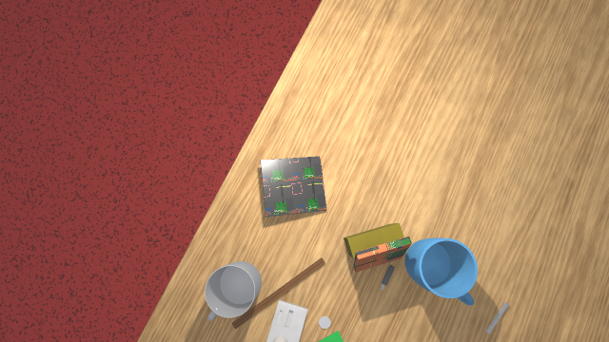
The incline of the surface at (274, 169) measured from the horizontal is 13 degrees.
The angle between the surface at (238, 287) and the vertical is 90 degrees.
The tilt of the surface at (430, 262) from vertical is 90 degrees.
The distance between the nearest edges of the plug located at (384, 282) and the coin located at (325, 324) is 115 millimeters.
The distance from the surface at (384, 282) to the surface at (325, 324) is 140 millimeters.
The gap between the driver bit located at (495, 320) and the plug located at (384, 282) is 206 millimeters.
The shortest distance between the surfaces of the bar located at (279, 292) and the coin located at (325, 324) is 79 millimeters.
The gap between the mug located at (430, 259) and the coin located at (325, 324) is 178 millimeters.
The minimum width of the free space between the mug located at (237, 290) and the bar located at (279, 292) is 12 millimeters.
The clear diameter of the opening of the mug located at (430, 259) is 91 millimeters.
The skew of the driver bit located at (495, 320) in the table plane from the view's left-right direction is 52 degrees.
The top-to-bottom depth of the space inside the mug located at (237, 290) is 97 millimeters.
